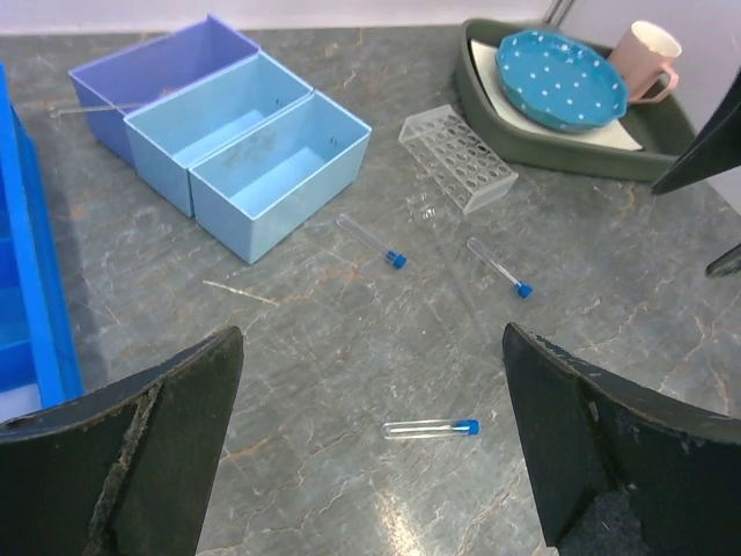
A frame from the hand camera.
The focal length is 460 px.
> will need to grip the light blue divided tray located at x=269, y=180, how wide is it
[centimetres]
9.4 cm
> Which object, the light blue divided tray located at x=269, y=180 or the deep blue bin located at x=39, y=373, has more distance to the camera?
The light blue divided tray
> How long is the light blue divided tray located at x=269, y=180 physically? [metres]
0.180 m
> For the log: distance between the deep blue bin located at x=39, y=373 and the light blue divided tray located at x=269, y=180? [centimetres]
28.2 cm
